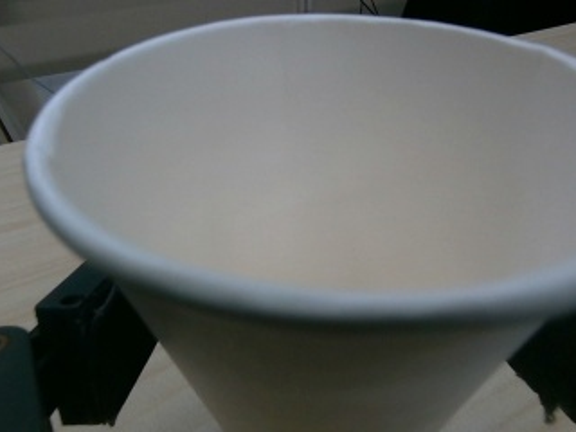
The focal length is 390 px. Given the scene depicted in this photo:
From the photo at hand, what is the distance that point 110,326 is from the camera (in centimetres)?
7.0

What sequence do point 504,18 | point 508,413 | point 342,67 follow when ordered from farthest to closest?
point 504,18, point 508,413, point 342,67

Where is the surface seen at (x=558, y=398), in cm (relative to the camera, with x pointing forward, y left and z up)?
(7.1, -5.0, -3.4)

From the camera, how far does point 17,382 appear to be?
0.053 meters

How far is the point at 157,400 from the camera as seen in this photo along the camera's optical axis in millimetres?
129

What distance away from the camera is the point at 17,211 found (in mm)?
211

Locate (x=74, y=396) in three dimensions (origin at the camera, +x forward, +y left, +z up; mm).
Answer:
(68, 38, -32)

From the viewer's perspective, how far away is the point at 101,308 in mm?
67

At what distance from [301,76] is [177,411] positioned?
0.110 metres

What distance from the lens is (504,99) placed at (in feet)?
0.258

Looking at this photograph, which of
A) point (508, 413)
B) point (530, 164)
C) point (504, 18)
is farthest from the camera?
point (504, 18)

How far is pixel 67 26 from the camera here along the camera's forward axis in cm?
124.3

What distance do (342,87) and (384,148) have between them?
0.019m

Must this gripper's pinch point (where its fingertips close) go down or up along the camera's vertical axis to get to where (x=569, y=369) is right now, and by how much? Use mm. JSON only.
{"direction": "down", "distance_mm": 19}

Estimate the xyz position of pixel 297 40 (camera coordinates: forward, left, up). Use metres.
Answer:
(0.092, -0.002, 0.042)

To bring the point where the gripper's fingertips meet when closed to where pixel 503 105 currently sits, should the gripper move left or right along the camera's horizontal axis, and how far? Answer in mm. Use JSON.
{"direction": "right", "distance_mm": 34}

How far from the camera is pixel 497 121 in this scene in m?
0.082

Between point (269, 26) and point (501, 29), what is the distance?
131.8 centimetres

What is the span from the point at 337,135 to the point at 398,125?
16mm

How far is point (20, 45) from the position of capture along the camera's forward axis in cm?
123.8

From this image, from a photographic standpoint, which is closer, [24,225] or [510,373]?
[510,373]

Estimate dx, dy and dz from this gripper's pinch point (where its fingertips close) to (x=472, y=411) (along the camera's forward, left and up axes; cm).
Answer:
(1.0, -4.9, -5.4)

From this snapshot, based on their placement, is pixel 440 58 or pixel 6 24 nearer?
pixel 440 58

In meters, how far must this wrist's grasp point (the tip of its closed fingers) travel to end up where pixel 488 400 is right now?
0.077

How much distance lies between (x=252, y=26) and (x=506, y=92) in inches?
2.07

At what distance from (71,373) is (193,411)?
0.070 meters

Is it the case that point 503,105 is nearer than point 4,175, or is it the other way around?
point 503,105
